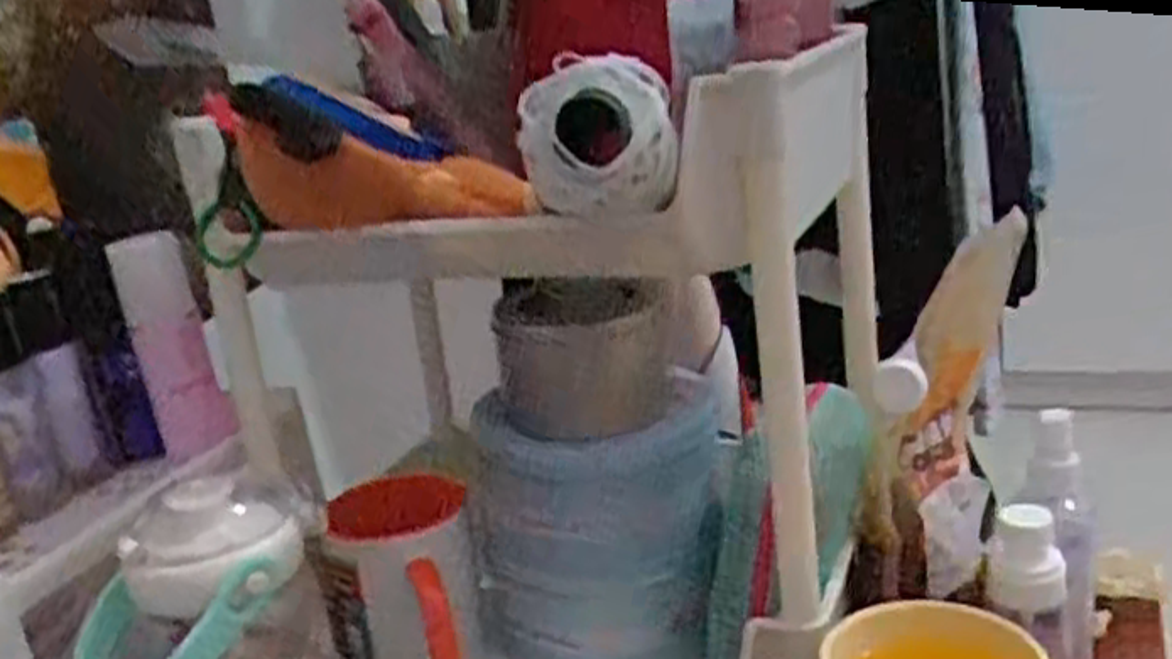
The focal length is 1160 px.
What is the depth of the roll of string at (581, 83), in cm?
43.9
